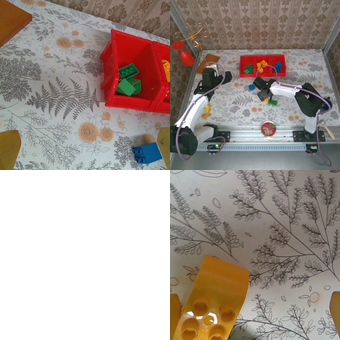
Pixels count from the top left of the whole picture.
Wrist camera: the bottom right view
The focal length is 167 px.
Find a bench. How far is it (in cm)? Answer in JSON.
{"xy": [286, 199], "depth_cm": 11.8}
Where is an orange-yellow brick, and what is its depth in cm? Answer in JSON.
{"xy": [216, 302], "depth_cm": 9.6}
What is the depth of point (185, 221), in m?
0.10
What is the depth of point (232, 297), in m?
0.10
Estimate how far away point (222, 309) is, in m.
0.10
